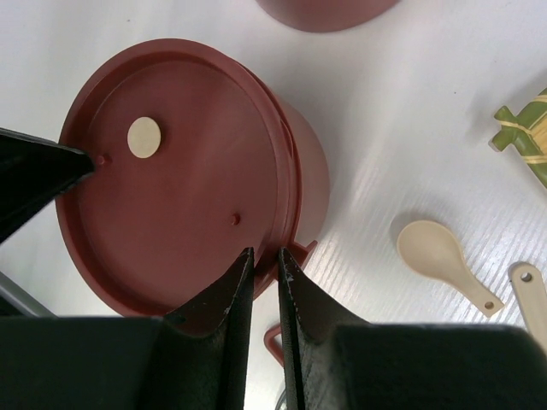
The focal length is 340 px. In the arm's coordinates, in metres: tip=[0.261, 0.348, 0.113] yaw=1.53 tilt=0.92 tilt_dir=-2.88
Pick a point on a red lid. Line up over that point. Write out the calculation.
Red lid: pixel (155, 226)
Going straight down, the gripper lands at: (265, 253)
Offset right in the picture ≈ -0.066 m
Offset up in the picture ≈ 0.009 m
Picture right, in the arm's axes = (cos(yaw), sin(yaw)) = (cos(1.53), sin(1.53)) = (0.041, 0.999)
Picture up, in the arm's axes = (-sin(yaw), cos(yaw)) = (-0.999, 0.041)
Move = offset right * picture right + offset up * picture up = -0.066 * (0.041, 0.999) + 0.009 * (-0.999, 0.041) = (-0.012, -0.066) m
Goal = tip + move = (0.261, 0.348) + (-0.012, -0.066) = (0.249, 0.282) m
Length of the move = sqrt((-0.012)^2 + (-0.066)^2) = 0.067 m
Lined up already (within 0.02 m)? 0.067 >= 0.02, so no
